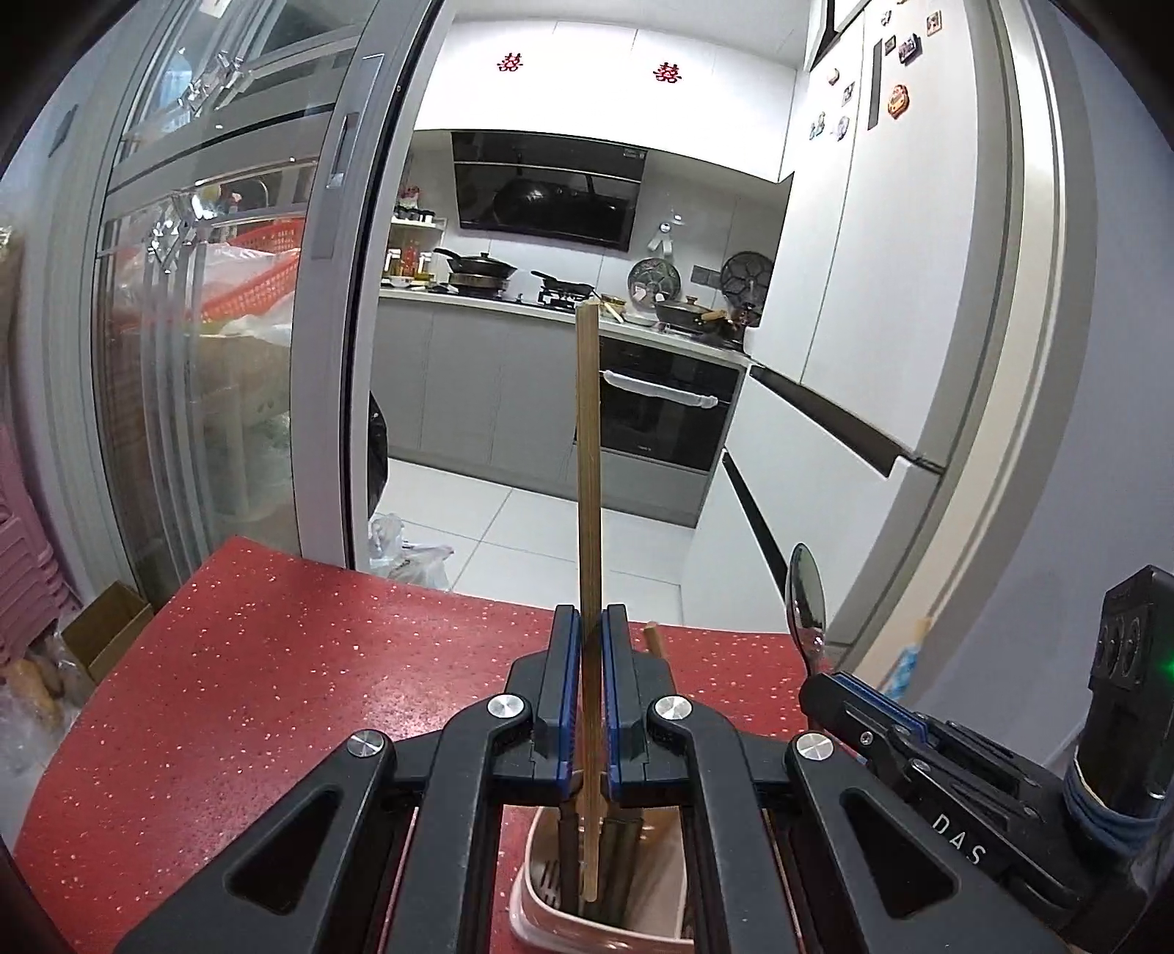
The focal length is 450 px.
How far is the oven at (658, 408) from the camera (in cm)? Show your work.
Physical size ≈ 45.5 cm
Edge pixels: (647, 459), (671, 351)
Size in pixels = sqrt((671 - 647)^2 + (459 - 351)^2) = 111 px
Depth = focal length * physical size / size in pixels = 450 * 45.5 / 111 = 184.5 cm
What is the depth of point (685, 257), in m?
1.95
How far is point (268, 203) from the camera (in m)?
0.31
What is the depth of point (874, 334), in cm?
54.4
